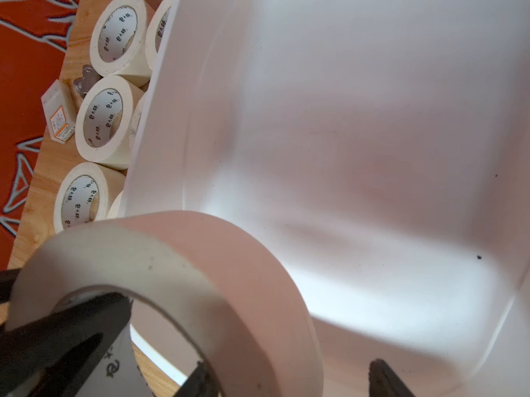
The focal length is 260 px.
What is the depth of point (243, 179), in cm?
29.7
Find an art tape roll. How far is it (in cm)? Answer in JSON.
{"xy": [114, 95], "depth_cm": 36.7}
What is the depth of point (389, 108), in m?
0.25
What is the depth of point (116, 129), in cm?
37.6
